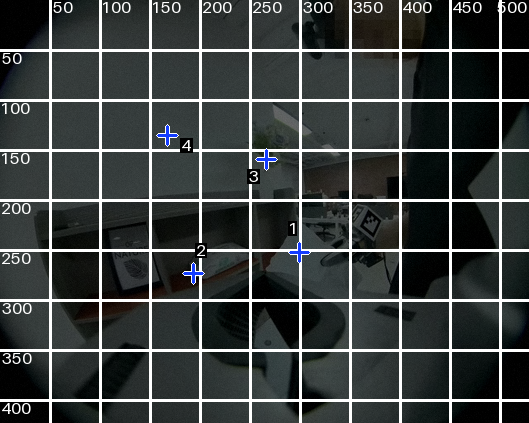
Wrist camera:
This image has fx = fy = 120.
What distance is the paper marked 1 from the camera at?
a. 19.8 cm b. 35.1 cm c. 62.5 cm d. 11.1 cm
b

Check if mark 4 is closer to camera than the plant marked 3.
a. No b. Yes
b

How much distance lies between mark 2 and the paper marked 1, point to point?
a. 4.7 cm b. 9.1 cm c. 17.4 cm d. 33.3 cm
d

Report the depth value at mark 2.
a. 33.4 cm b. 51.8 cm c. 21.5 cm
a

